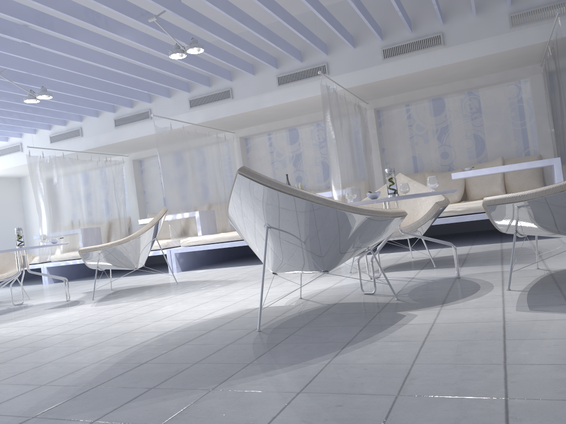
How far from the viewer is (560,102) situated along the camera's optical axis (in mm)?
4856

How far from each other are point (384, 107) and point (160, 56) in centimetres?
334

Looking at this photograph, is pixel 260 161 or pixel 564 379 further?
pixel 260 161

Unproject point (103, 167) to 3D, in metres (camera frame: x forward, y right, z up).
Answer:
(8.18, -3.00, 0.74)

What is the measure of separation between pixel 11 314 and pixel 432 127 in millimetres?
5540

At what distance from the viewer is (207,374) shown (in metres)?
1.67

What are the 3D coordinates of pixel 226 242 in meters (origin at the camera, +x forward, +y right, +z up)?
(5.96, -0.69, -0.37)

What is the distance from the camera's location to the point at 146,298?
390 centimetres

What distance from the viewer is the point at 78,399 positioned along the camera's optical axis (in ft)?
5.16

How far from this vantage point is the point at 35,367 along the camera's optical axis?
2089 mm

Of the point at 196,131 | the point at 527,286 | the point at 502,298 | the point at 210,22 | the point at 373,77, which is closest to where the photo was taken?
the point at 502,298

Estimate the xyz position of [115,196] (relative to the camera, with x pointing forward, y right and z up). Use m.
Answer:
(8.33, -2.85, 0.26)

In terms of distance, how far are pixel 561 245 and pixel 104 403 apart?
11.9 ft

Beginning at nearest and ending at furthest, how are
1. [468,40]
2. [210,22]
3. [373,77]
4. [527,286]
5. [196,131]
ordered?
[527,286]
[210,22]
[468,40]
[373,77]
[196,131]

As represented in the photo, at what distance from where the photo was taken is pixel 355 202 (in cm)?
274

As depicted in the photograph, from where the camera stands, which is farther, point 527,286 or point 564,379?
point 527,286

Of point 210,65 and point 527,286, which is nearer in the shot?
point 527,286

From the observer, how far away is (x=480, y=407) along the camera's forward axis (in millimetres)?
1134

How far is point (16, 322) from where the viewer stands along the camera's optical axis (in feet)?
11.6

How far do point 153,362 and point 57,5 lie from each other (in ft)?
11.3

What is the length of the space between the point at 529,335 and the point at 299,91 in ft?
16.9

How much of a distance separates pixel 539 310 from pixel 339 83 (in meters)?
4.65

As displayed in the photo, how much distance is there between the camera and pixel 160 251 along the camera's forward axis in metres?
6.08
